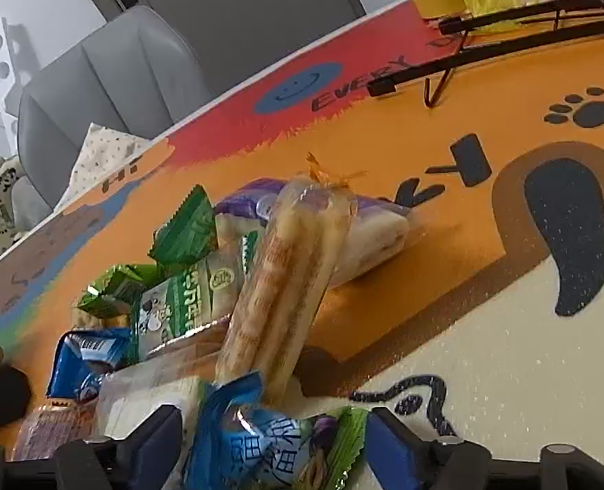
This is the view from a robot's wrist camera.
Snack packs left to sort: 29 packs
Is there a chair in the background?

Yes, there is a grey chair behind the table.

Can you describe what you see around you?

I see a pile of packaged snacks in front of my gripper, resting on a brightly painted surface with cartoon-like shapes and lettering. A seat stands beyond the far edge, and a dark metal rack sits towards the upper right.

For the log: distance between the spot at pixel (x=489, y=312) and the spot at pixel (x=368, y=159)? (Unit: mm) Leave out the unit.

152

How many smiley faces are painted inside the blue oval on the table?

One smiley face.

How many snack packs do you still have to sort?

29 packs.

